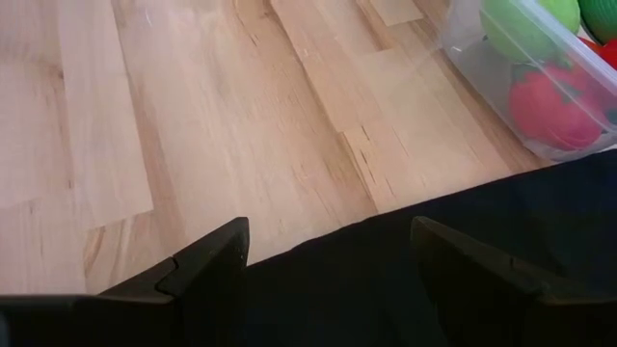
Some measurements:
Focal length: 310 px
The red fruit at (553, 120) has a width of 2.2 inches.
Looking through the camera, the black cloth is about 7.0 inches away.
